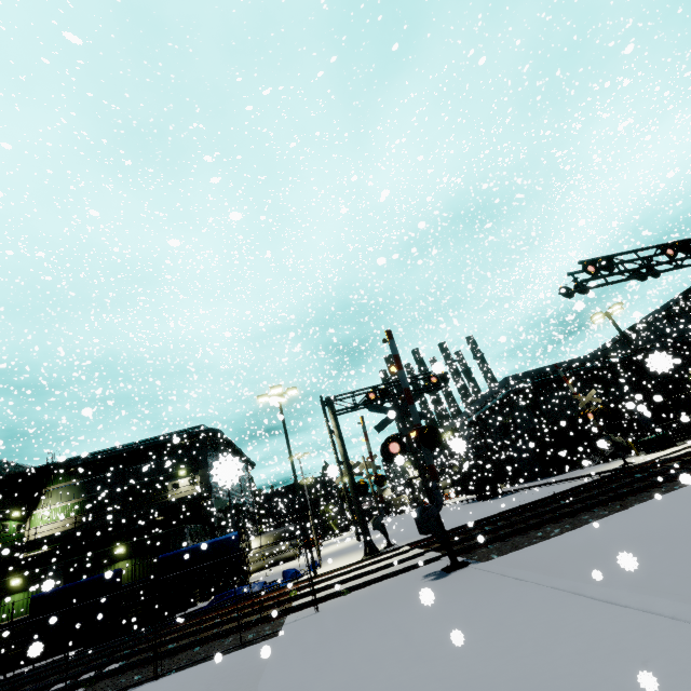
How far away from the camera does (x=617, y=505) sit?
11688 mm

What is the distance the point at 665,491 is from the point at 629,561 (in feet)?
47.5

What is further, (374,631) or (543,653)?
(374,631)

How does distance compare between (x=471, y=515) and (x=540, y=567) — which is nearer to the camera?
(x=540, y=567)

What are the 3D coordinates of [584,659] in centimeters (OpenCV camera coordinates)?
(245, 321, 354)

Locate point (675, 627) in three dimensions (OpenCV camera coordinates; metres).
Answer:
(3.40, 2.91, 3.57)

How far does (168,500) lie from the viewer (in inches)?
1309

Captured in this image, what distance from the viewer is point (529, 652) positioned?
3988 millimetres

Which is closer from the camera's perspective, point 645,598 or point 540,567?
point 645,598

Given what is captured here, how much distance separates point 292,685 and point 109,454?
119 feet

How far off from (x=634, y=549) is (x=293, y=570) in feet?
57.8

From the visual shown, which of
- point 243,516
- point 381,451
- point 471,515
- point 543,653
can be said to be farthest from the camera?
point 243,516

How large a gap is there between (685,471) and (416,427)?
10675 mm

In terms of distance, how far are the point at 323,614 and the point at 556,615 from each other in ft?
21.0

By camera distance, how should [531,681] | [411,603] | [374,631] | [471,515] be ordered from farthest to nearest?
[471,515] > [411,603] > [374,631] > [531,681]

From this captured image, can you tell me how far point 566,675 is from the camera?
3377 mm

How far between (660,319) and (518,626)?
63706mm

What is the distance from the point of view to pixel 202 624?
1334 cm

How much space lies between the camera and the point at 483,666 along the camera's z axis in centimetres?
400

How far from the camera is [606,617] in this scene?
4242 mm

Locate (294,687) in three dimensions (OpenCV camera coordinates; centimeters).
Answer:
(-76, 509, 515)

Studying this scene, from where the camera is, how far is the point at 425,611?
21.7 ft

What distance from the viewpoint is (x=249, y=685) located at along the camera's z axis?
23.5 feet
